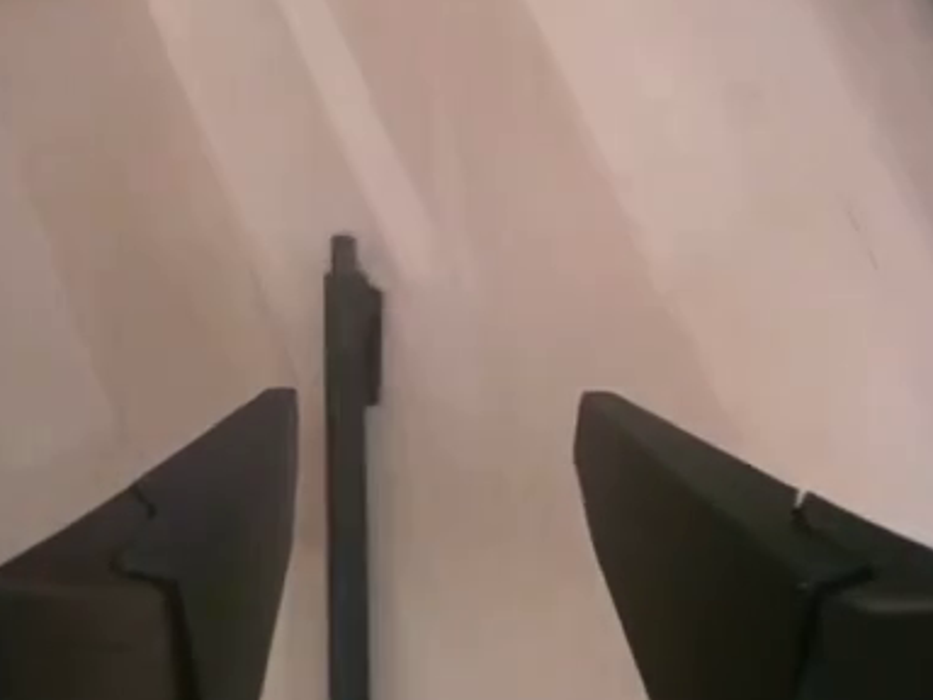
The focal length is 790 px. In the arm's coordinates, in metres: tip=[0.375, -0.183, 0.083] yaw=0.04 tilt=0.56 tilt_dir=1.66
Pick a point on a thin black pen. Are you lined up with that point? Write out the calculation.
Thin black pen: at (353, 465)
Spot straight below the gripper: (415, 459)
Gap right in the image ≈ -0.015 m
Gap up in the image ≈ -0.001 m
Image right, in the arm's axes = (cos(yaw), sin(yaw)) = (cos(0.04), sin(0.04)) = (0.999, 0.040)
Image up, in the arm's axes = (-sin(yaw), cos(yaw)) = (-0.040, 0.999)
Move = gap right × image right + gap up × image up = -0.015 × (0.999, 0.040) + (-0.001) × (-0.040, 0.999) = (-0.015, -0.002) m
Goal = tip + move = (0.375, -0.183) + (-0.015, -0.002) = (0.360, -0.185) m
Distance to move = √((-0.015)² + (-0.002)²) = 0.015 m
Lined up (within 0.02 m)? 0.015 < 0.02, so yes
